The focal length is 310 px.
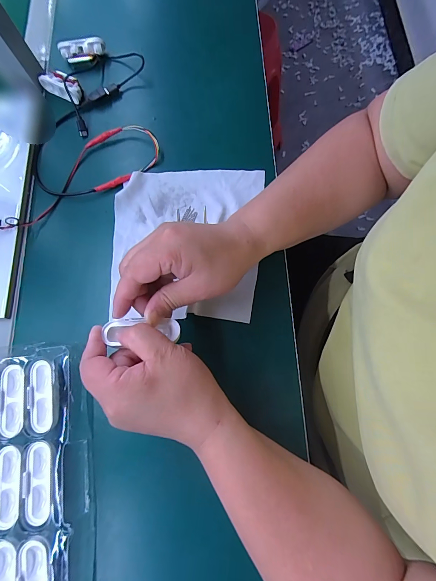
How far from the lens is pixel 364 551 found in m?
0.21

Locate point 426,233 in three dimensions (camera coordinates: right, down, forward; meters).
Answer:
(0.141, -0.039, 0.211)

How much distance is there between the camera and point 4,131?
37.8 centimetres

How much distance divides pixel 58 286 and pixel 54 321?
4.2cm

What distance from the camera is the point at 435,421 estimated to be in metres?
0.17

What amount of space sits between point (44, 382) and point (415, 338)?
12.47 inches

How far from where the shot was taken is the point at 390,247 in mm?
232

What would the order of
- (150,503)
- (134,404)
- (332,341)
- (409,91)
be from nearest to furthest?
1. (134,404)
2. (409,91)
3. (150,503)
4. (332,341)

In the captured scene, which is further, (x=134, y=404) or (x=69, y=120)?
(x=69, y=120)

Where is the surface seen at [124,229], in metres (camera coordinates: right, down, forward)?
(-0.109, -0.071, 0.357)

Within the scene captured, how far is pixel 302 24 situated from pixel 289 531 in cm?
166.5

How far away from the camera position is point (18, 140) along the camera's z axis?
387mm

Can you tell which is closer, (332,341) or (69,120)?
(332,341)

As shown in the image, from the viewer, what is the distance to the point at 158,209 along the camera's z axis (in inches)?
14.24

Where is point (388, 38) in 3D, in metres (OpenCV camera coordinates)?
(0.669, -0.991, 1.223)

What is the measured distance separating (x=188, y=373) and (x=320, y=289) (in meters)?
0.29

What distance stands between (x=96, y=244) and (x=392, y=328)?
1.035 ft

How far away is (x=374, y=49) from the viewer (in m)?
1.22

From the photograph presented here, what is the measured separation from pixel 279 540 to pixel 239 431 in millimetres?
72

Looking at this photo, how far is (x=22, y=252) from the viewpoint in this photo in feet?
1.15

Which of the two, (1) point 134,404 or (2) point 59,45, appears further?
(2) point 59,45

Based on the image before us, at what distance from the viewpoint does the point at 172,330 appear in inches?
10.54

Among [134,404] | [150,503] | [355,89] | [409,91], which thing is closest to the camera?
[134,404]
